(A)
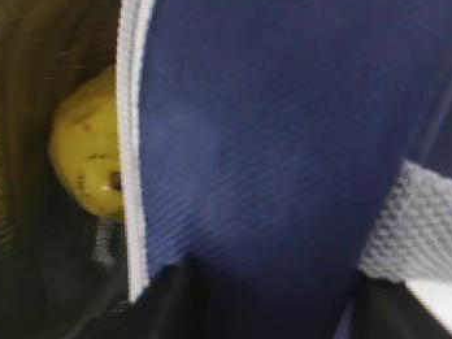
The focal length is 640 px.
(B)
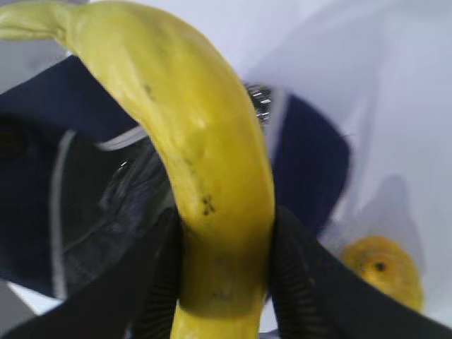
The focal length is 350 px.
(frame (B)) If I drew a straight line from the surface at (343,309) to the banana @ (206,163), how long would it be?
That's roughly 4.8 cm.
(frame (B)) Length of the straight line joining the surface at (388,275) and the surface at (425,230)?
Looks like 7.4 cm.
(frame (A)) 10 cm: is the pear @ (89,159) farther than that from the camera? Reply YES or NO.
YES
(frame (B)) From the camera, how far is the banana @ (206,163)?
Approximately 9.4 cm.
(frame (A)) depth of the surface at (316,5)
The camera is 10.1 cm from the surface at (316,5).
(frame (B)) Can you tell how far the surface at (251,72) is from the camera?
Close to 43.9 cm.
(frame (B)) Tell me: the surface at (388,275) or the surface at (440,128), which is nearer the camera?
The surface at (388,275) is in front.
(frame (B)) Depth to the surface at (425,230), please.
Around 31.9 cm.
